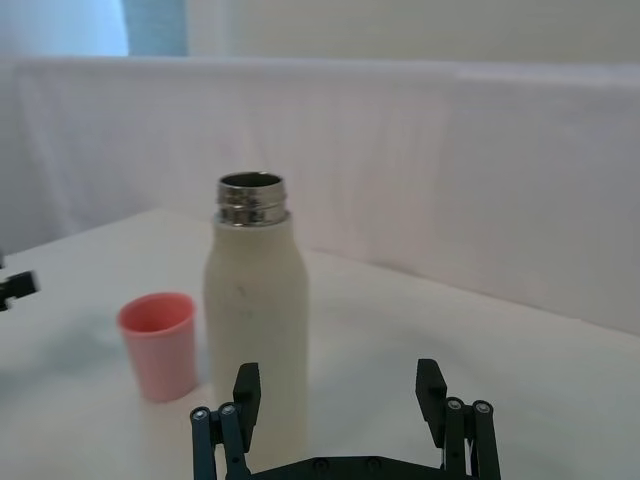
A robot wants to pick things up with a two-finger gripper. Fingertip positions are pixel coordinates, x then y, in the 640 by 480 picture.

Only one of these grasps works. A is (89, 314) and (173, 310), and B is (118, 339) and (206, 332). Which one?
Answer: B

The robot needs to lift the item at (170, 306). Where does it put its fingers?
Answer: [[109, 349], [209, 326]]

